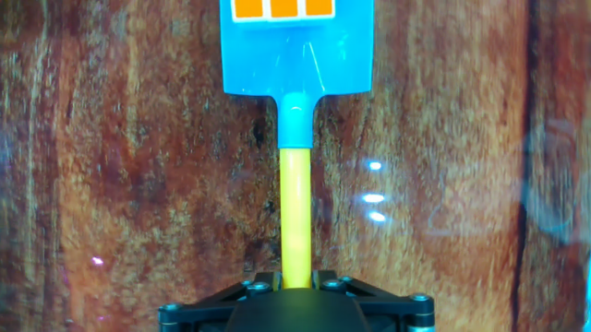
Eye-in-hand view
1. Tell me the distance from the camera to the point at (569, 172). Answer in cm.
The camera is 33.7 cm from the point at (569, 172).
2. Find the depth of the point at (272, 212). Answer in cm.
Close to 31.5 cm.
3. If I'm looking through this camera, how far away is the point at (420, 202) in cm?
Looks like 32.6 cm.
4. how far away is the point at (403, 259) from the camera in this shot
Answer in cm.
Roughly 32.5 cm from the viewpoint.
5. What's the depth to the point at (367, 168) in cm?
32.1 cm, roughly.
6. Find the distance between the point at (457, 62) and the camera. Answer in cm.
I'd say 32.7 cm.
